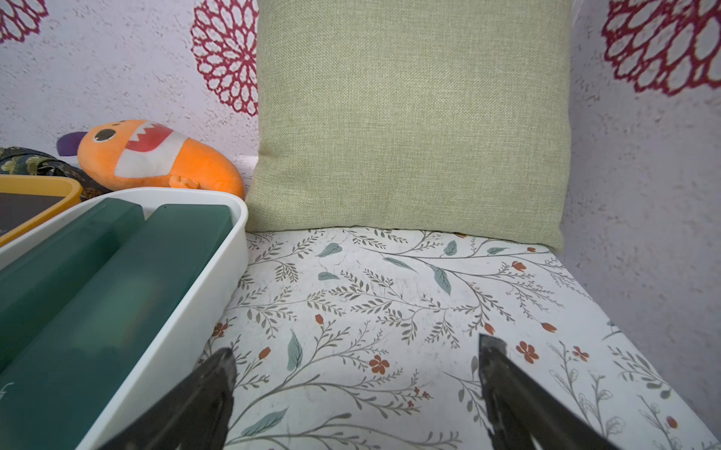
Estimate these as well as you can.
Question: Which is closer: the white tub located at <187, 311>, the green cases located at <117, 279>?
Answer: white tub

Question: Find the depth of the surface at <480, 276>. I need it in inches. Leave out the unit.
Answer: 11.0

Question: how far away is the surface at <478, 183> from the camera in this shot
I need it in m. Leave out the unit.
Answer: 0.276

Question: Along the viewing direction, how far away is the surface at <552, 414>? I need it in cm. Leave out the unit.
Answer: 6.3

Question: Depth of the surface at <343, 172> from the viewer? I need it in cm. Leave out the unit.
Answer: 27.8

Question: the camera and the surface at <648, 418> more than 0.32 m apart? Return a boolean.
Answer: false

